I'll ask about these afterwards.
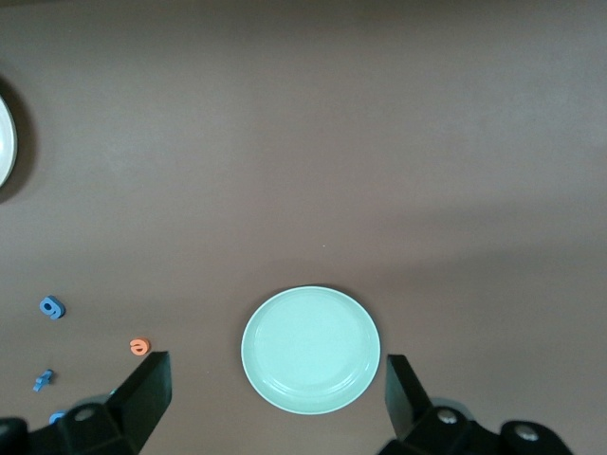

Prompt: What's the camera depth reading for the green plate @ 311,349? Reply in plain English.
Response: The range from the camera to the green plate @ 311,349 is 545 mm.

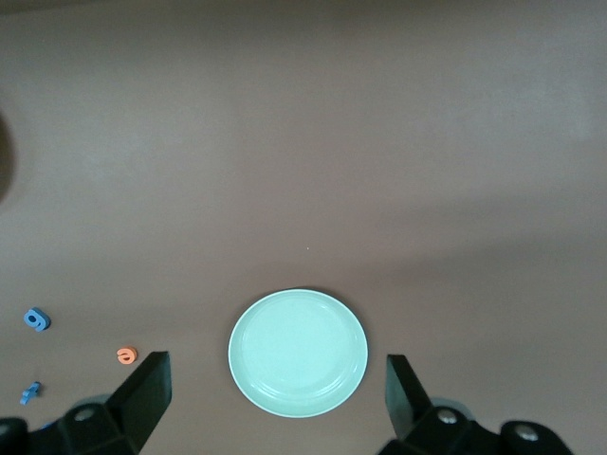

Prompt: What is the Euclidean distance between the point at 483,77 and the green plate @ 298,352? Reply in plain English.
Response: In the real scene, the point at 483,77 and the green plate @ 298,352 are separated by 462 mm, point to point.

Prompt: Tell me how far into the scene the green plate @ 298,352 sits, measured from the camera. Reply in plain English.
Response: In this image, the depth of the green plate @ 298,352 is roughly 544 mm.

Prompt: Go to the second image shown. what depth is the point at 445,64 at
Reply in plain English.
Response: The distance from the camera to the point at 445,64 is 479 mm.

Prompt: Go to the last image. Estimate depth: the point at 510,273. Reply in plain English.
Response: From where the picture was taken, the point at 510,273 is about 526 mm away.

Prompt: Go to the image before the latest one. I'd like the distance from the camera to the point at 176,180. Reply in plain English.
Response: The range from the camera to the point at 176,180 is 508 mm.

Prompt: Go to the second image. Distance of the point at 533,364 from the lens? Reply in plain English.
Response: The distance between the lens and the point at 533,364 is 549 mm.

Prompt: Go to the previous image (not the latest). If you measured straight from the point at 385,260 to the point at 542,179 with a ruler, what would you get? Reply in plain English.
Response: From the point at 385,260 to the point at 542,179 it is 242 mm.

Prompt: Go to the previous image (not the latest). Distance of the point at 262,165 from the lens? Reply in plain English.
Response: Along the camera's viewing axis, the point at 262,165 is 503 mm out.

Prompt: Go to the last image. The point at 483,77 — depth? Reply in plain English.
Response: The point at 483,77 appears at a camera distance of 482 mm.

